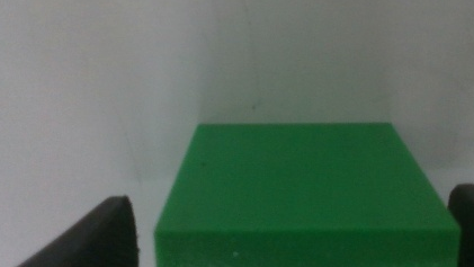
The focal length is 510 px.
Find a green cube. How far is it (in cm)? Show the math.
Position in the image: (307, 193)
Opposite edges: (161, 214), (449, 214)
Span in pixels = 449 - 161 = 288 px
Actual span ≈ 5.2 cm
Distance from the camera = focal length * actual span / span in pixels = 510 * 5.2 / 288 = 9.2 cm
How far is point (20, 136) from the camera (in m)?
0.122
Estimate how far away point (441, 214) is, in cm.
9.3
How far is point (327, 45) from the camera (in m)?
0.120
